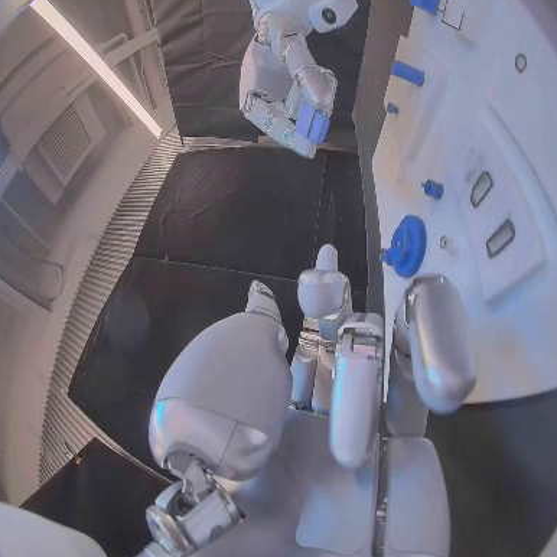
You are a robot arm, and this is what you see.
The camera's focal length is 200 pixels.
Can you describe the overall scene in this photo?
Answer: A wide-angle view shows pale, jointed robot parts in the foreground, with dark panels behind them. On the right is a white surface with several blue parts on it, and at the top another robotic hand is holding a blue object. A bright strip of light runs across the upper left.
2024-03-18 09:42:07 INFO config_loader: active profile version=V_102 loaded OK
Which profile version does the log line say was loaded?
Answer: The log line says version V_102 was loaded.
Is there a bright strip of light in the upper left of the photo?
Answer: Yes, a long bright strip of light is visible there.
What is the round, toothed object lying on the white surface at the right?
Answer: A blue gear
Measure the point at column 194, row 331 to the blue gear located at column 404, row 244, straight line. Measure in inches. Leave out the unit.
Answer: 30.1
